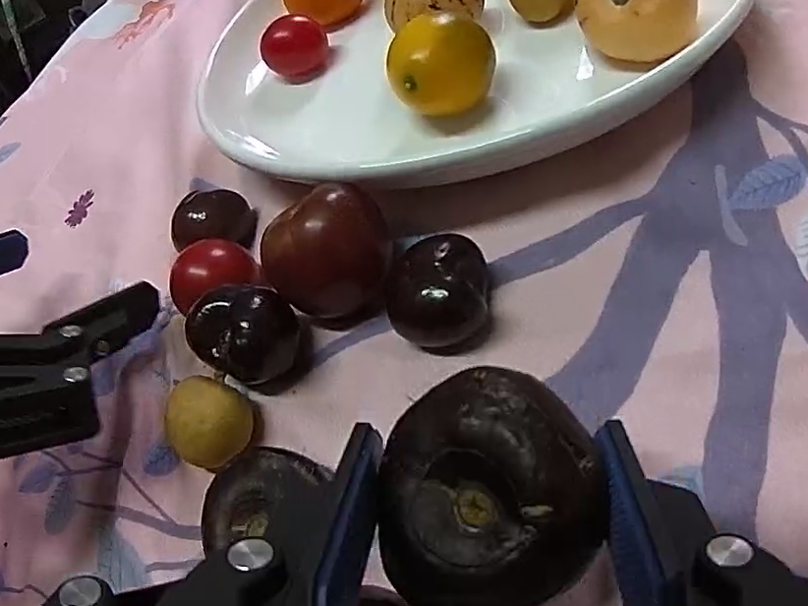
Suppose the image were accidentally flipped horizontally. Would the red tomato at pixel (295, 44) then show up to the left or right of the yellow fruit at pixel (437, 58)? Right.
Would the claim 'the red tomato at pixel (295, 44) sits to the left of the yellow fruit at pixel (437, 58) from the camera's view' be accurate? Yes.
